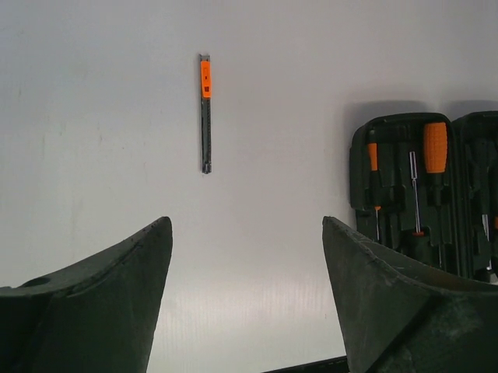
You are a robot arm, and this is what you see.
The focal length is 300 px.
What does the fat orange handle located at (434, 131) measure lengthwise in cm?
6.3 cm
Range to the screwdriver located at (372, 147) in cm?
35.7 cm
